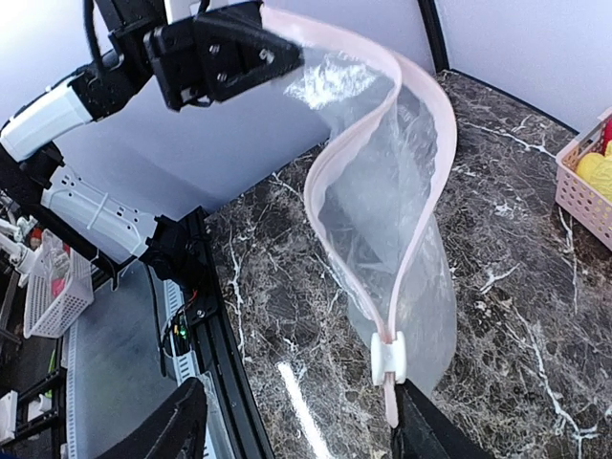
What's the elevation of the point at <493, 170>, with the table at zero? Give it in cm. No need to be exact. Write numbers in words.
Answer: zero centimetres
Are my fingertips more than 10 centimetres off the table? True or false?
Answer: true
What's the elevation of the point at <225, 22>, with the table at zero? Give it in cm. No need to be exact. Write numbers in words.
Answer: thirty-eight centimetres
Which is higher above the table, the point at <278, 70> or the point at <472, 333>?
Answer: the point at <278, 70>
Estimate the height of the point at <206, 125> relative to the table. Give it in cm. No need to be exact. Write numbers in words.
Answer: sixteen centimetres
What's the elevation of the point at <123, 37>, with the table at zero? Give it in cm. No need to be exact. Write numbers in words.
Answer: forty-one centimetres
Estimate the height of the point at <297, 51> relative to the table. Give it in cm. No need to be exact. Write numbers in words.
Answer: thirty-five centimetres
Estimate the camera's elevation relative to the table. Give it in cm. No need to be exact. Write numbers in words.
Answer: forty-one centimetres
